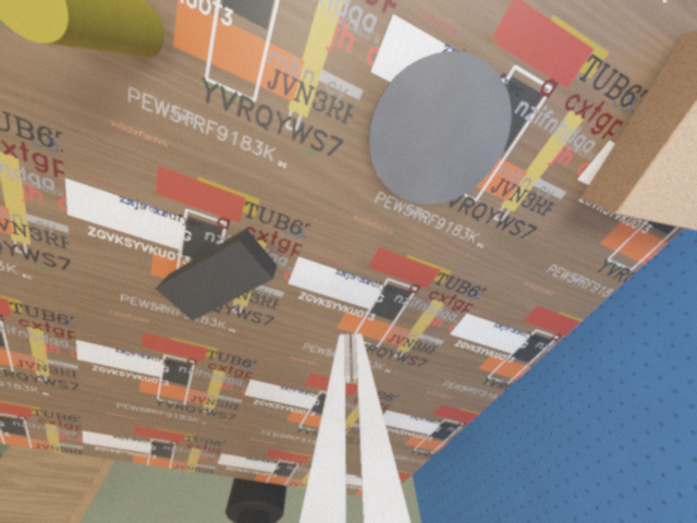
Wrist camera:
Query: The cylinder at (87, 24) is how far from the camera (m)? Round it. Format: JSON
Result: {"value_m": 0.11}
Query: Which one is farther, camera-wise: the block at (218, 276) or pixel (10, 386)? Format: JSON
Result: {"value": "pixel (10, 386)"}
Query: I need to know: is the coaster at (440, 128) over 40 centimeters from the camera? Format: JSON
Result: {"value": false}
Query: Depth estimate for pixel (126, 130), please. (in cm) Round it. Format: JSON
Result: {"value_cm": 19}
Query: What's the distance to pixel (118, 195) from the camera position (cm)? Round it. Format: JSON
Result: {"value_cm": 21}
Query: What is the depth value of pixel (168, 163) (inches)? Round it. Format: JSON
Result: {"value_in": 8}
